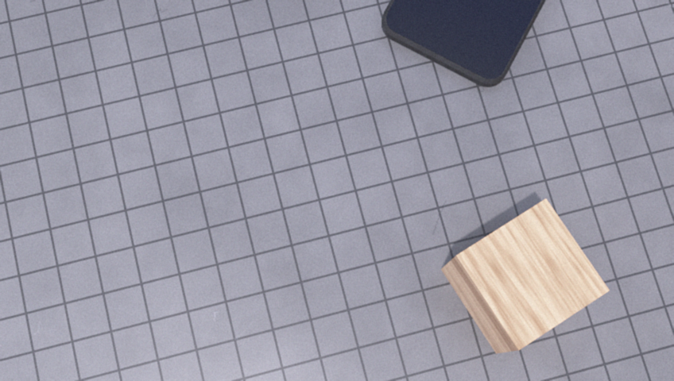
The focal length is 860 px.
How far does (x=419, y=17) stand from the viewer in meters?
0.438

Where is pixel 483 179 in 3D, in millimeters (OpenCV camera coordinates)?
(73, -5, 429)

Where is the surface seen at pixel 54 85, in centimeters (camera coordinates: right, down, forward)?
(-14.2, -5.3, 43.5)

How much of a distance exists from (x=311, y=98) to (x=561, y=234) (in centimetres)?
14.2

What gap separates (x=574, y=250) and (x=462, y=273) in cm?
4.9

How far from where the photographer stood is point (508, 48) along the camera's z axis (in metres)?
0.435

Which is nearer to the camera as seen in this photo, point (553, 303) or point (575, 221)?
point (553, 303)

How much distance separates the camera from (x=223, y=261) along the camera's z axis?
0.417 metres

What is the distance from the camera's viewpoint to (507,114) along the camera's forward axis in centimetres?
43.6

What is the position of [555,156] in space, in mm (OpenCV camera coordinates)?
(109, -17, 432)

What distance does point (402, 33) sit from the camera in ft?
1.430

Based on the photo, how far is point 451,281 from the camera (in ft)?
1.354

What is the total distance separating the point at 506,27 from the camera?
43.8cm

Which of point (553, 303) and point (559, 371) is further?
point (559, 371)

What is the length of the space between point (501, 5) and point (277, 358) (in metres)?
0.210

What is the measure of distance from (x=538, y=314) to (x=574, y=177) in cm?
9.2

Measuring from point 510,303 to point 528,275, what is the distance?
0.015m

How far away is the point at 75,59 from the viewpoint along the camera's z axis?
438 millimetres

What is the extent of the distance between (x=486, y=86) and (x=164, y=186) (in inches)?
6.67

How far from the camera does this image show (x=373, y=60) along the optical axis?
1.447 ft
